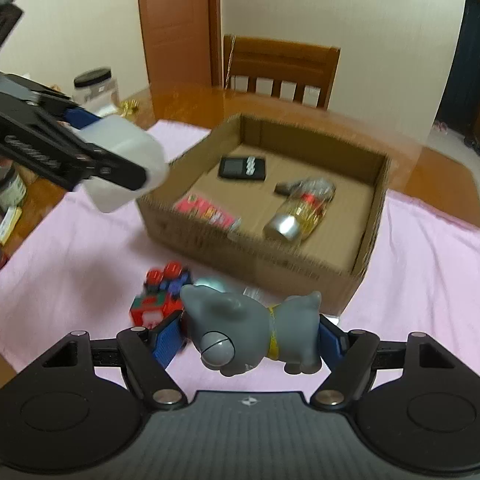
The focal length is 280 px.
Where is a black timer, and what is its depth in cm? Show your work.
Pixel: (243, 168)
Opposite edges: (218, 167), (266, 169)
Size in pixels = √((266 − 218)² + (169 − 167)²) = 48 px
True size ≈ 7.0 cm
Depth = focal length × true size ÷ size in pixels = 280 × 7.0 ÷ 48 = 40.8 cm
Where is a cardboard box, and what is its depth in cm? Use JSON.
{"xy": [369, 236], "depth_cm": 25.6}
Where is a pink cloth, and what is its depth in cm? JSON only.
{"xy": [425, 266], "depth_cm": 31.3}
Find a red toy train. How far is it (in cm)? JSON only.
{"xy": [159, 299], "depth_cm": 23.8}
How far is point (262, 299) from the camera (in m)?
0.288
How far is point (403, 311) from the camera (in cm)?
27.7
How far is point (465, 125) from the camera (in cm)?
251.4
